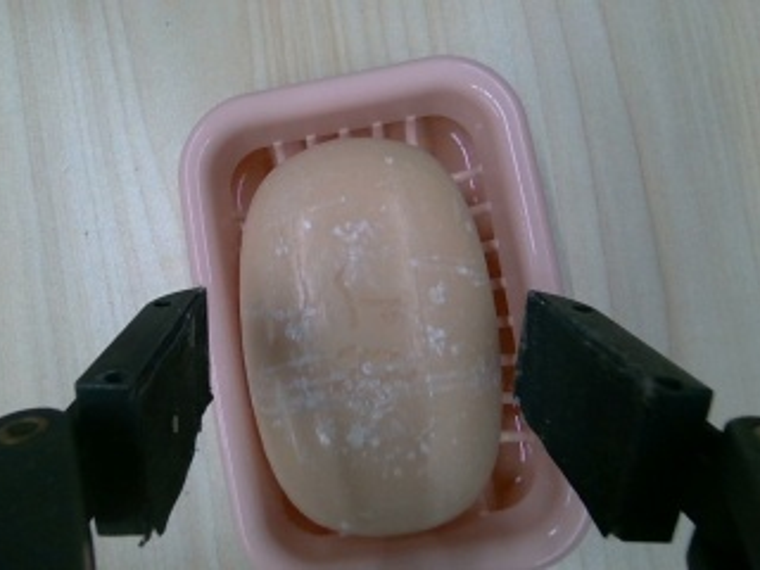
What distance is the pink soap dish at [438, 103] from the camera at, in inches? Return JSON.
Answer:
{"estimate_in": 4.9}
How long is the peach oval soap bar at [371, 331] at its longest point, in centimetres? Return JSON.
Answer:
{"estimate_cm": 8.6}
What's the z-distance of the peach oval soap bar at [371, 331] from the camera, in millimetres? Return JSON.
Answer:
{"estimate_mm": 108}
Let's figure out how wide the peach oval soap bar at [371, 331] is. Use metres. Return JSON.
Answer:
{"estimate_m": 0.055}
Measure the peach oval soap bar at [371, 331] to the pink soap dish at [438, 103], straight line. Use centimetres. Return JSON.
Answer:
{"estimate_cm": 5.8}
